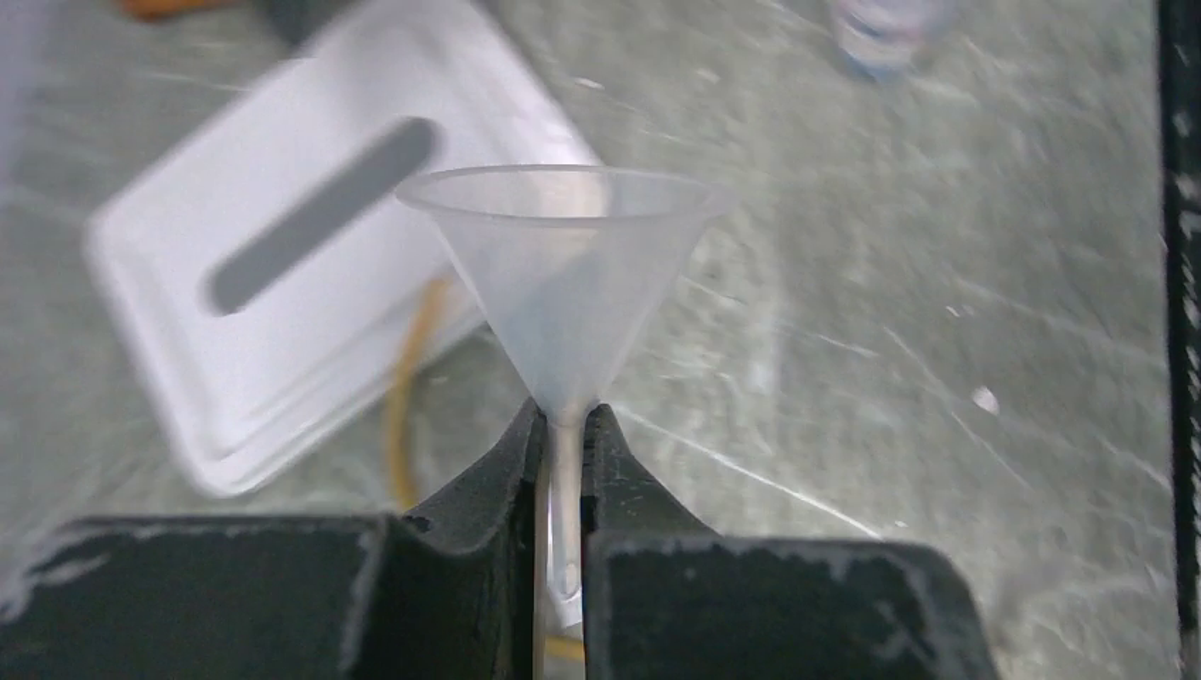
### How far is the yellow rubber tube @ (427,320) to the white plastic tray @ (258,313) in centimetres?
Best guess: 10.9cm.

